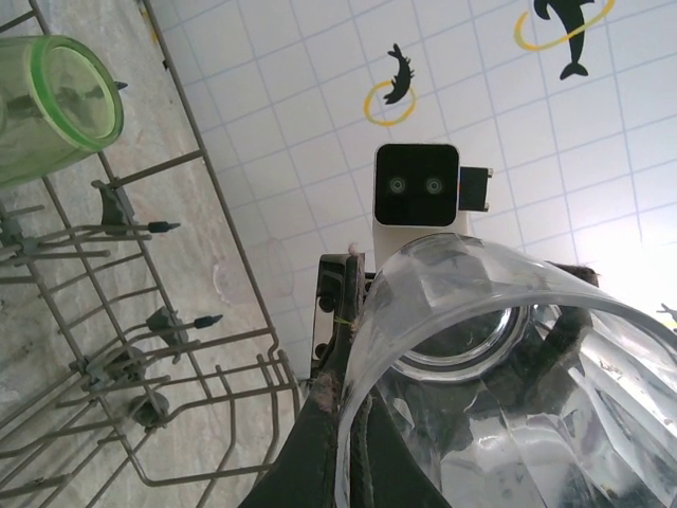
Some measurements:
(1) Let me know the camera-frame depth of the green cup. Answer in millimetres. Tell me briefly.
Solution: Close to 214 mm.
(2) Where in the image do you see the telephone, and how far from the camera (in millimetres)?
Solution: I'd need a view that shows the telephone, and this one doesn't.
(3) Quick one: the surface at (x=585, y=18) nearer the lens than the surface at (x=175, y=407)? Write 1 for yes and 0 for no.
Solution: 0
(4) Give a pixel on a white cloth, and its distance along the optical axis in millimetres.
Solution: I can't see the white cloth here.
